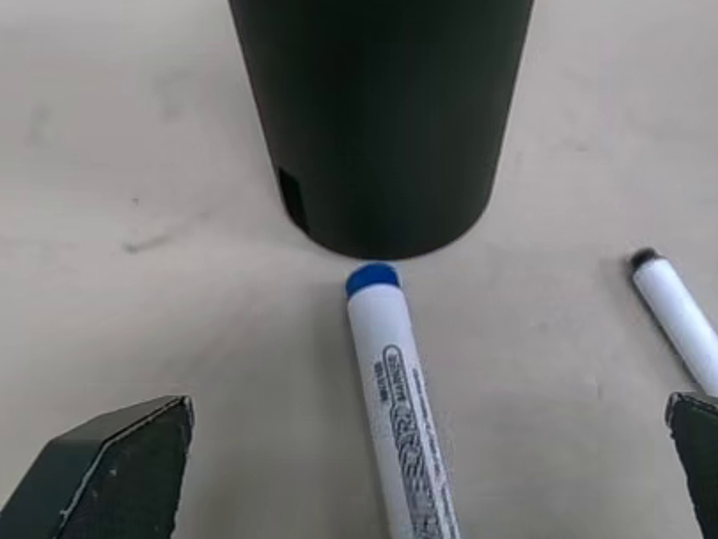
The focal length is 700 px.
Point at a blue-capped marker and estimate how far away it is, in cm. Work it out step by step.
Pixel: (415, 523)
Edges: (389, 533), (456, 518)
Apparent size = sqrt((456 - 389)^2 + (533 - 518)^2) = 69 px
Real size ≈ 1.2 cm
Distance = focal length * real size / apparent size = 700 * 1.2 / 69 = 12.2 cm
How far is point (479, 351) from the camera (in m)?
0.149
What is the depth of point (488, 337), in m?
0.151
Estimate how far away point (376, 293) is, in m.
0.144
